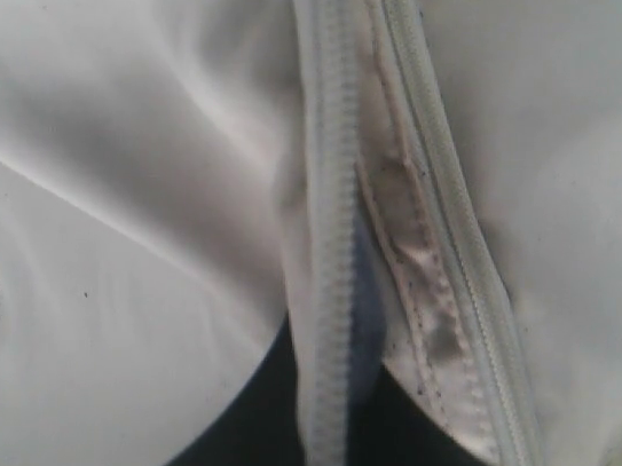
Q1. Which is the more distant of point (x=383, y=456) and point (x=280, y=349)? Answer in a sentence.
A1. Point (x=280, y=349) is deeper.

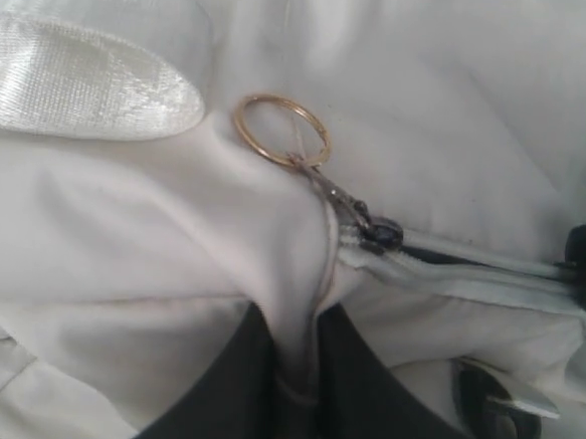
Q2. Which is the more distant of point (x=339, y=328) and point (x=120, y=132)? Answer in a sentence.
A2. Point (x=120, y=132) is deeper.

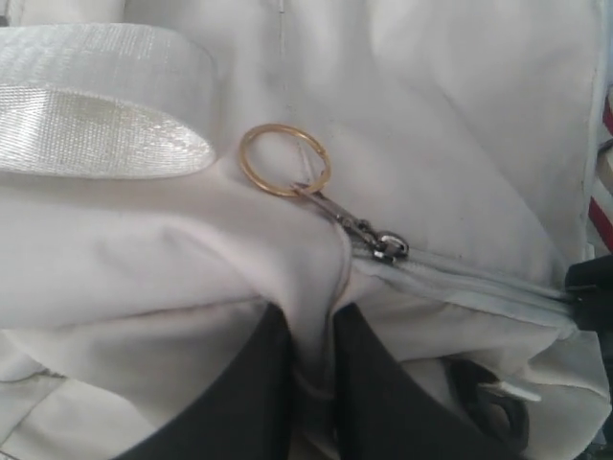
Q3. Which is the more distant of point (x=413, y=389) and point (x=345, y=301)? Answer in a sentence.
A3. Point (x=345, y=301) is deeper.

